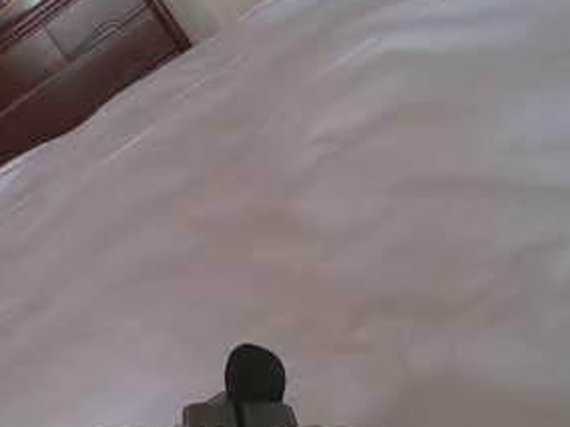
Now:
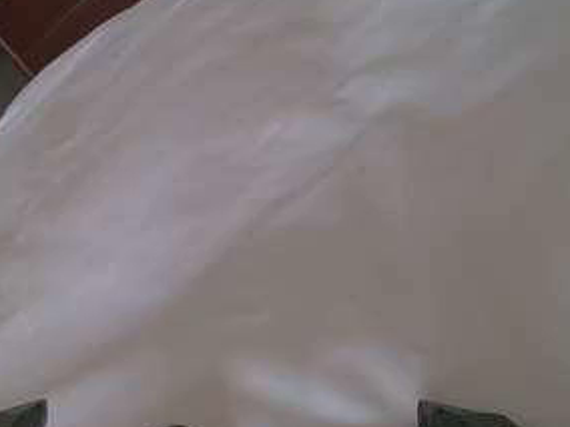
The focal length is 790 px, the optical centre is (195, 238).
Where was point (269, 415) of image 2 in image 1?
out of view
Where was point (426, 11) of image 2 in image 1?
[458, 243]
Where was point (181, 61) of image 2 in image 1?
[124, 237]
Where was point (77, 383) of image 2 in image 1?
out of view
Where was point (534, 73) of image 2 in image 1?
out of view
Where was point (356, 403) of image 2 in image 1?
out of view
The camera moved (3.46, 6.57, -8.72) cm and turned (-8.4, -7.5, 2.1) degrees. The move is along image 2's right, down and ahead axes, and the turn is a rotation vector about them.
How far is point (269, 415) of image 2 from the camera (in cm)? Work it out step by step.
Match in image 1: out of view, so can't triangulate
Estimated depth ≈ 24.0 cm
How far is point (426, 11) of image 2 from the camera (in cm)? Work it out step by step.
Match in image 1: (458, 243)
Lens distortion: small
Corrected for the turn = (458, 243) rotated by (8.4, 7.5, -2.1) degrees = (581, 111)
Shift in x = 581 − 426 = 155 px
Pixels from centre = 581 − 195 = 386 px
Depth = (focal length × move right − pixels from centre × move ahead) / shift = (790 × 3.46 − 386 × (-8.72)) / 155 = (2733.4 − (-3365.92)) / 155 = 6099.32 / 155 = 39.4 cm
